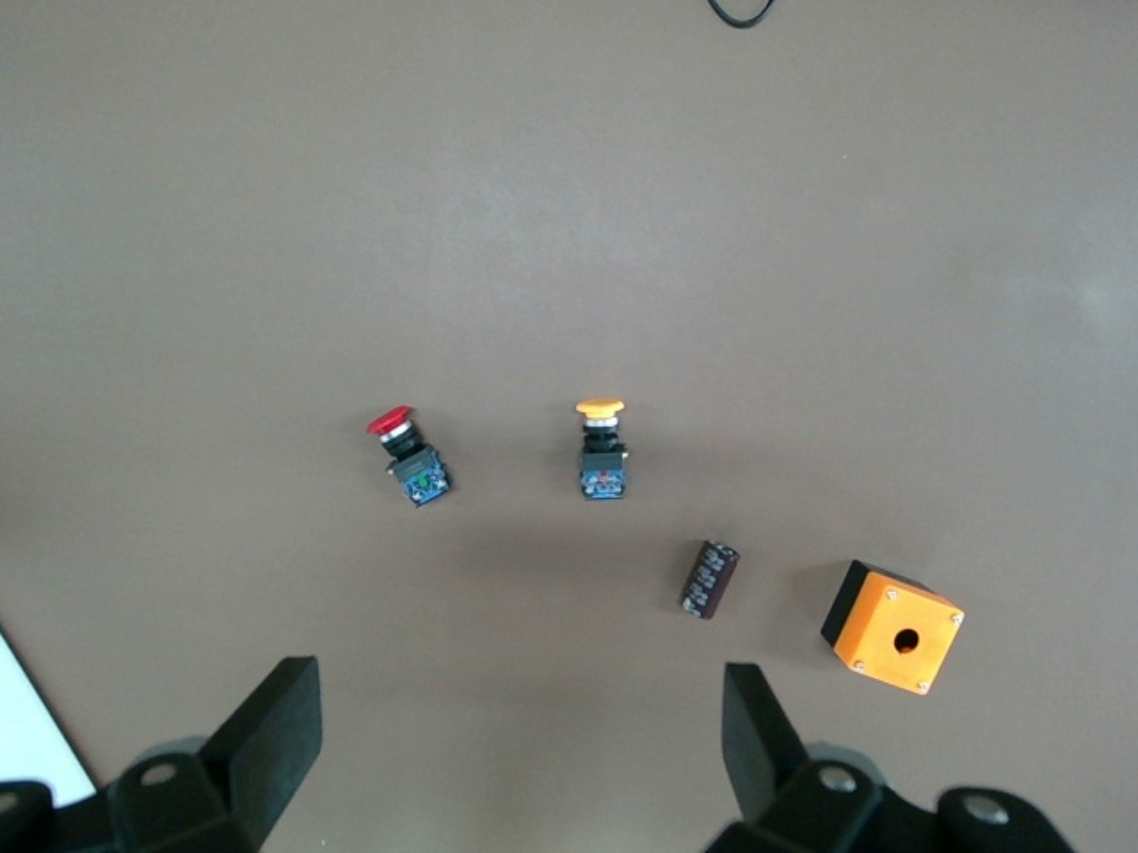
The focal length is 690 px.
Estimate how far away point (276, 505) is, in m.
0.586
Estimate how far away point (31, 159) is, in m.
0.537
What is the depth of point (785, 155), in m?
0.554
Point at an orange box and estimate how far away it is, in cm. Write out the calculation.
Location: (893, 629)
Edges: (868, 676), (910, 584)
Apparent size = √((910 − 868)² + (676 − 584)²) = 101 px
Actual size ≈ 8.3 cm
Depth = focal length × actual size ÷ apparent size = 690 × 8.3 ÷ 101 = 56.7 cm
